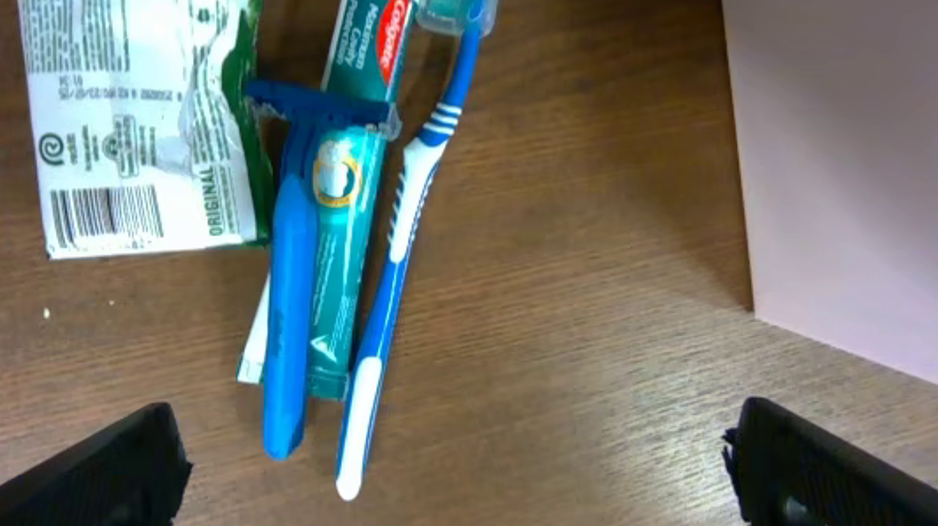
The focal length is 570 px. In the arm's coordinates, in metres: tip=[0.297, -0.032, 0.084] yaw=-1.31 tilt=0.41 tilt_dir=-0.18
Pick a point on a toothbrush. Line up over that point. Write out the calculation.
Toothbrush: at (467, 0)
Going straight down, the gripper lands at: (405, 307)
Gap right in the picture ≈ 0.017 m
Gap up in the picture ≈ 0.095 m
Picture right, in the arm's axes = (cos(yaw), sin(yaw)) = (cos(-1.31), sin(-1.31)) = (0.258, -0.966)
Picture up, in the arm's axes = (-sin(yaw), cos(yaw)) = (0.966, 0.258)
Move = gap right · picture right + gap up · picture up = 0.017 · (0.258, -0.966) + 0.095 · (0.966, 0.258) = (0.096, 0.008) m
Target = tip + move = (0.297, -0.032) + (0.096, 0.008) = (0.393, -0.024) m
Length of the move = √(0.096² + 0.008²) = 0.096 m
Lined up before the move (within 0.02 m)? 0.096 ≥ 0.02, so no
